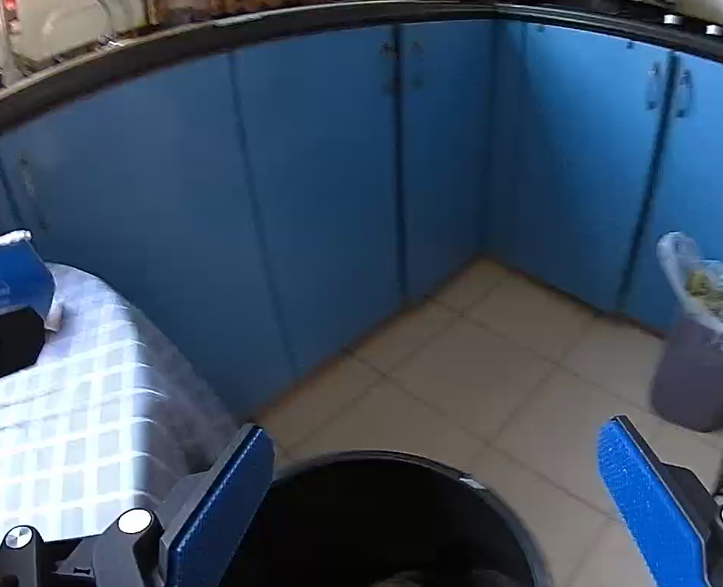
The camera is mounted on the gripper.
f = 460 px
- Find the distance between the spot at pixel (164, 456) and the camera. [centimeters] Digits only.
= 24.7
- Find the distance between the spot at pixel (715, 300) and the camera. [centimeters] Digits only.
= 71.0
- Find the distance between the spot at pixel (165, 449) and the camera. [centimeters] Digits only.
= 25.2
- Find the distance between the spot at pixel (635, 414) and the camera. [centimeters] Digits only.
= 87.5
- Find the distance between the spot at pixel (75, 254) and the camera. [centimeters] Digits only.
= 56.1
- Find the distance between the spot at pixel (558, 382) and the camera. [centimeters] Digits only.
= 98.2
